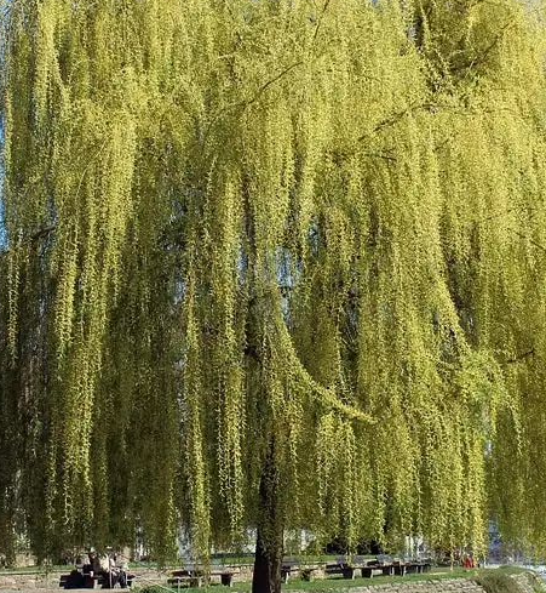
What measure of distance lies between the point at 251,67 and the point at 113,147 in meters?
1.42

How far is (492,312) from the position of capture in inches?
493

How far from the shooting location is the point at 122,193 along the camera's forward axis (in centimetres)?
1156

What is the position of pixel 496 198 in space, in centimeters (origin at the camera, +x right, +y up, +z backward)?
(207, 91, -1219)

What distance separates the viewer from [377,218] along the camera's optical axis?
11.8m

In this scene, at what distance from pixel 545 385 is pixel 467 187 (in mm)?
2056

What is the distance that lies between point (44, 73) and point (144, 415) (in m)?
3.32

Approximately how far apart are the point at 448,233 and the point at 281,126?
1.98 metres

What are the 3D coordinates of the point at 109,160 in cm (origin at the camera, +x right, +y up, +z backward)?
(-142, 118, -1153)

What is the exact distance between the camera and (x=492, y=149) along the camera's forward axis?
12.4 m

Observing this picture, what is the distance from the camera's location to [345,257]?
1161 cm

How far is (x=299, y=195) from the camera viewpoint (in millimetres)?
11642

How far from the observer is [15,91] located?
41.4 feet

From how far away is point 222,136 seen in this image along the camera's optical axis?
453 inches

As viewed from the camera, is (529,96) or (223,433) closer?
(223,433)

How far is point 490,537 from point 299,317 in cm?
335

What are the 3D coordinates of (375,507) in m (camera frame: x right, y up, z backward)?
(0.89, -1.83, -11.45)

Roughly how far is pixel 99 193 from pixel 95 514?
2.89 meters

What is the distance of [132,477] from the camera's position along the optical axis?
1189 cm

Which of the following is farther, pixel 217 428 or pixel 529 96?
pixel 529 96
